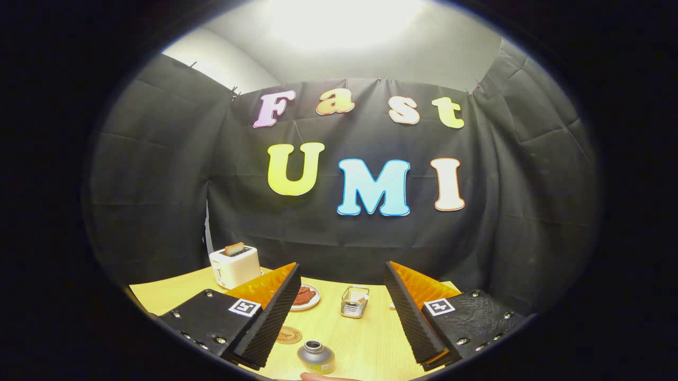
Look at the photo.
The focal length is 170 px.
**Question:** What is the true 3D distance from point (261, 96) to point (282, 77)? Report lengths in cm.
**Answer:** ~165.4 cm

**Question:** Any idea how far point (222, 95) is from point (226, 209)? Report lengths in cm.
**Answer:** ~105.0 cm

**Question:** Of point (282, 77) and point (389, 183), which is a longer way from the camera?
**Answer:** point (282, 77)

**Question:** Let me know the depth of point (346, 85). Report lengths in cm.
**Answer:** ~87.5 cm

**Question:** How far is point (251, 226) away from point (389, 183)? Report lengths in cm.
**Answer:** ~75.4 cm

